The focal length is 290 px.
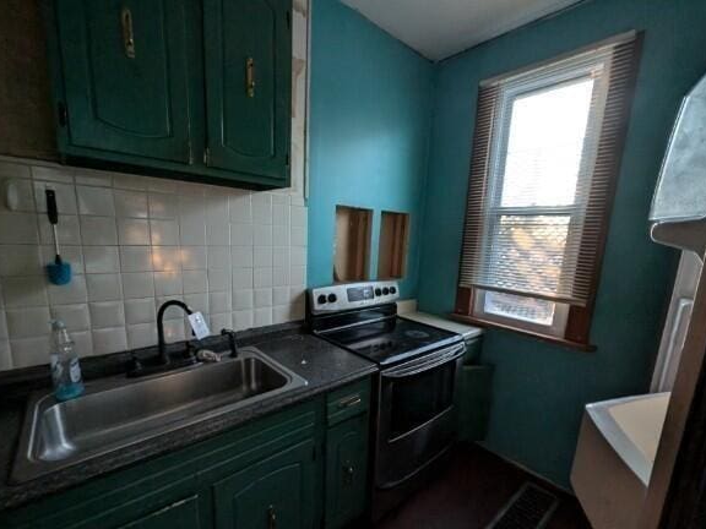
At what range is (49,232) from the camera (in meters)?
1.05

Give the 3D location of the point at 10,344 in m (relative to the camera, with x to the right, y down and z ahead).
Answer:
(-1.17, 0.28, 1.03)

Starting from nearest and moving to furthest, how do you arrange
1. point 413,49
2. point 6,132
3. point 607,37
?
point 6,132, point 607,37, point 413,49

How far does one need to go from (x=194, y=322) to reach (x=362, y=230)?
3.95 ft

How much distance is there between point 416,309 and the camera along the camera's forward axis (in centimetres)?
243

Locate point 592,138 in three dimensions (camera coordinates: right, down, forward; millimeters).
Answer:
(1268, -664, 1518)

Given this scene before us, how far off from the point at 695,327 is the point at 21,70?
5.65 ft

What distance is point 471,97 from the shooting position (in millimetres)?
1996

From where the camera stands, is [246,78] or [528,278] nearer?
[246,78]

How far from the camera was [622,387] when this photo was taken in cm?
148

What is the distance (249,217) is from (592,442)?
1551mm

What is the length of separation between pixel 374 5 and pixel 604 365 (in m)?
2.34

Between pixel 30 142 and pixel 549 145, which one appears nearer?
pixel 30 142

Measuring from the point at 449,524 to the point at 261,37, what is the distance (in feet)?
7.89

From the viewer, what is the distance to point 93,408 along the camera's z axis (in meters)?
1.07

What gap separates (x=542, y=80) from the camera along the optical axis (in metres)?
1.69

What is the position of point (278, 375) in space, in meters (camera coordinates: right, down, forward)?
(-0.31, 0.47, 1.25)

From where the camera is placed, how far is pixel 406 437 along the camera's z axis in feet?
4.81

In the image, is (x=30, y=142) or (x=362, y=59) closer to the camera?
(x=30, y=142)

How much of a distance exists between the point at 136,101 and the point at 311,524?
1703 millimetres

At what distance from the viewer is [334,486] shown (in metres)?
1.26

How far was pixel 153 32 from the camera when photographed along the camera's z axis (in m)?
0.94

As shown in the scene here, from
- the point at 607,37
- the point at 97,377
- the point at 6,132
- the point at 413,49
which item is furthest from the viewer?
the point at 413,49
